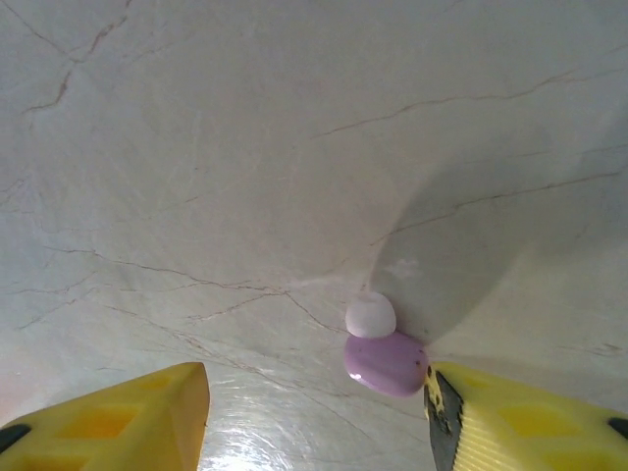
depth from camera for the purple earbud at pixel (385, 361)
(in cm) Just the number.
9.6
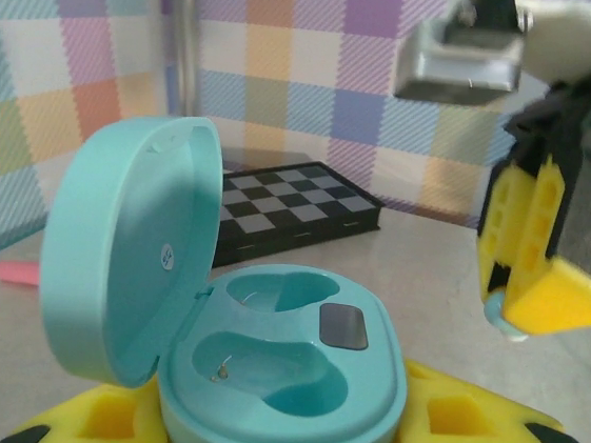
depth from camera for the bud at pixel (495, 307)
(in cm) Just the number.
17.1
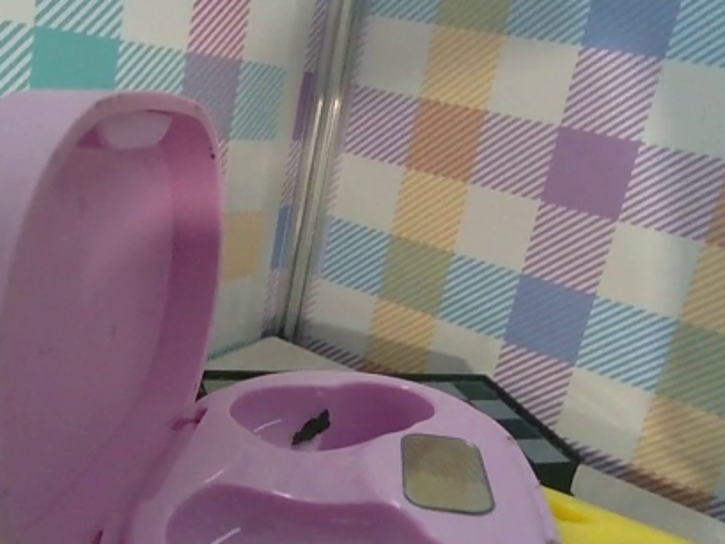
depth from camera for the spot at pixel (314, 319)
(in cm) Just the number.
98.3
